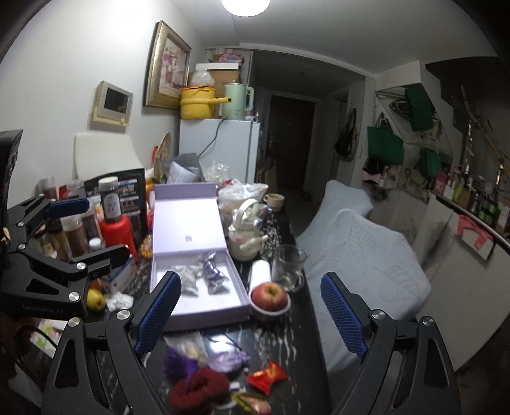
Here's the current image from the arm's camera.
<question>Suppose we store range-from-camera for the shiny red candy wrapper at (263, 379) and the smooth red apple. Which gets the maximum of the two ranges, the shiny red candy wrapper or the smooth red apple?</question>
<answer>The smooth red apple</answer>
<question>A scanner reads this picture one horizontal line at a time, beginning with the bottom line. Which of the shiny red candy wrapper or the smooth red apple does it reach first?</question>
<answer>The shiny red candy wrapper</answer>
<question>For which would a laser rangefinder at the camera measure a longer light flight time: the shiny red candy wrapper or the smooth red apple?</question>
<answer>The smooth red apple</answer>
